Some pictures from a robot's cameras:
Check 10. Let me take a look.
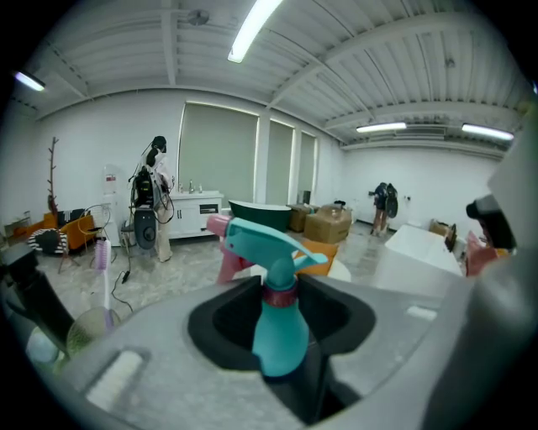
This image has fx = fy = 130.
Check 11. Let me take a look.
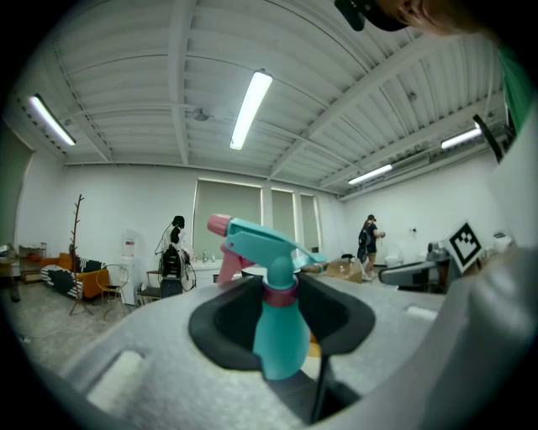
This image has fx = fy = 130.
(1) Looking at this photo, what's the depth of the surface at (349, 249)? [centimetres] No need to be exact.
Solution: 413 cm
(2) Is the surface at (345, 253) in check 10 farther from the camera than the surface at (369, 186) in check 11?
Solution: no
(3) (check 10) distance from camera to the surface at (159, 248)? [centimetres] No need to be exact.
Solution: 122 cm
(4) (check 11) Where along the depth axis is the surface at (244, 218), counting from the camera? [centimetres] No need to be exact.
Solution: 279 cm
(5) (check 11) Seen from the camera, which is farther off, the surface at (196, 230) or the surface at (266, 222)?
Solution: the surface at (266, 222)
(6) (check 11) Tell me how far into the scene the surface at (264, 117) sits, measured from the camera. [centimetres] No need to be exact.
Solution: 157 cm
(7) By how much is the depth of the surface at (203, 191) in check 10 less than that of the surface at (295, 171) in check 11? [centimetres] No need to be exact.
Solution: 91 cm
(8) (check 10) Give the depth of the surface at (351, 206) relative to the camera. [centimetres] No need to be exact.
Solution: 356 cm
